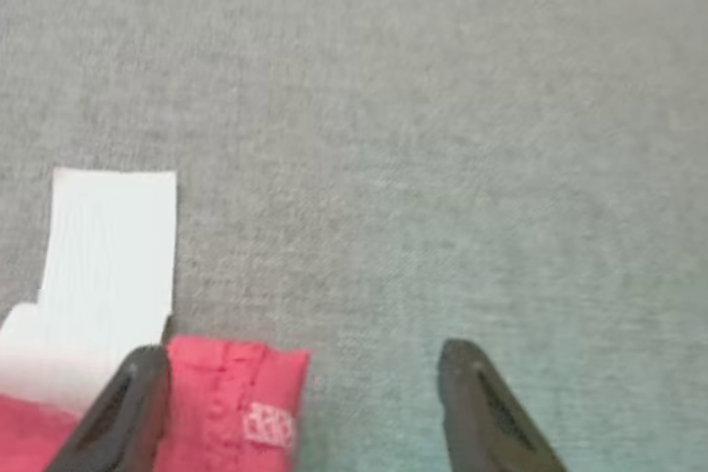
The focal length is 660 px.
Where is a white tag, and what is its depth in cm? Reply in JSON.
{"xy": [97, 315], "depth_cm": 12.9}
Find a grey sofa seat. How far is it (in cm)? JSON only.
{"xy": [587, 127], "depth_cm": 16.7}
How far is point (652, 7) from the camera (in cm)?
19.4
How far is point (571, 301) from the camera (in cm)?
14.3
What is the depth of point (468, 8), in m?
0.18
